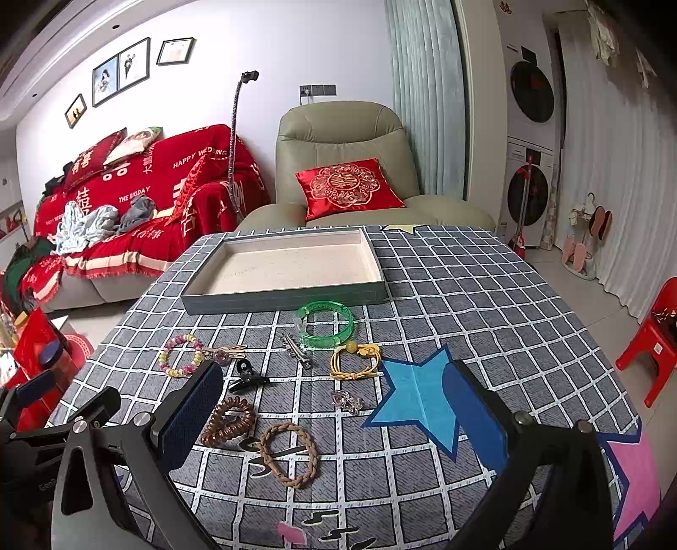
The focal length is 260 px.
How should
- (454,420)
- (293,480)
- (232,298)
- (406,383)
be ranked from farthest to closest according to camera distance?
(232,298) → (406,383) → (454,420) → (293,480)

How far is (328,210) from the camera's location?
1.00 m

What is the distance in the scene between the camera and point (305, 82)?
55.73 inches

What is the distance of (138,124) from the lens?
133.3 centimetres

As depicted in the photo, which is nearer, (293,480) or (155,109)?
(293,480)

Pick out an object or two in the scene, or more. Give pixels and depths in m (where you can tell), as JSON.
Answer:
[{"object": "tray", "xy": [288, 296], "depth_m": 0.335}, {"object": "bangle", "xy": [325, 324]}]

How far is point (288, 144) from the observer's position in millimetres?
1251

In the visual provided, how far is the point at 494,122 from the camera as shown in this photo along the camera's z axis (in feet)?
3.11

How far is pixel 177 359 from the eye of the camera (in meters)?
0.27

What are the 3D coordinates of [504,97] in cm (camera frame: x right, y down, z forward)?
(91.8, -101.5, 86.3)

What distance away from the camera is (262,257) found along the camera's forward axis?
1.604 ft

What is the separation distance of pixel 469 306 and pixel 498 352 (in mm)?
89

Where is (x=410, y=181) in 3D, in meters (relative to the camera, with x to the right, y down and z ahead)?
(0.436, -0.596, 1.309)

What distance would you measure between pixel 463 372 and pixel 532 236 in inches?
90.30

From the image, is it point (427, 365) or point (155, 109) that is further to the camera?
point (155, 109)

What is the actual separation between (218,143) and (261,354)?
160.9cm

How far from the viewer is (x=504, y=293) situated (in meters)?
0.35

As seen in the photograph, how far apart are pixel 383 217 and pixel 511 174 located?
126.7 centimetres
